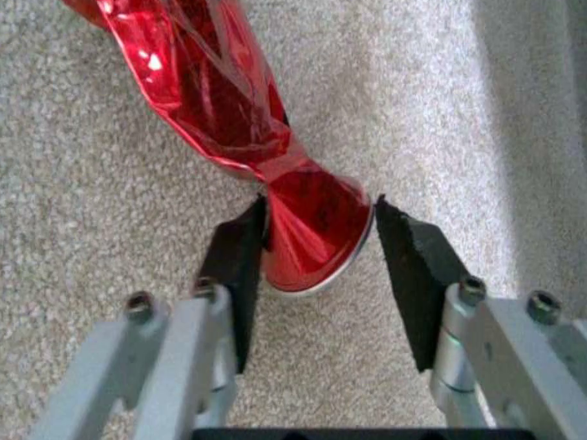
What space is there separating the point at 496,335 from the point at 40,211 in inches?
6.15

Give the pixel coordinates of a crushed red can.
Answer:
[247, 121]

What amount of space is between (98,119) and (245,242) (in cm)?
8.2

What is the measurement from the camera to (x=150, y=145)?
142mm

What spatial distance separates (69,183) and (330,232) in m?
0.106

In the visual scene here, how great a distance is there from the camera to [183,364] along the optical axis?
62 millimetres

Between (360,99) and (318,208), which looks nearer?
(318,208)

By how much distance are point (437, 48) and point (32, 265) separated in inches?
9.92

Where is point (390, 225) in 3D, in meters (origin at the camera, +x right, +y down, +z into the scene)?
(0.037, 0.002, 0.120)

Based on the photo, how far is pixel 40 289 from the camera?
0.406 feet

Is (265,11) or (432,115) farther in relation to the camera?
(432,115)

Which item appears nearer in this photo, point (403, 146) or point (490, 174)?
point (403, 146)

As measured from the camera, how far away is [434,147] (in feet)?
0.727

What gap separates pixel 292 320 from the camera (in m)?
0.171

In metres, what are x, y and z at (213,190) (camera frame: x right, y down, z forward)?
(-0.039, -0.011, 0.154)

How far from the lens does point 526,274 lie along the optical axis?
0.874 ft

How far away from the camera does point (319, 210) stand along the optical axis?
0.123 meters

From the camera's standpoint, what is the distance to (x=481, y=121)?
0.802 ft
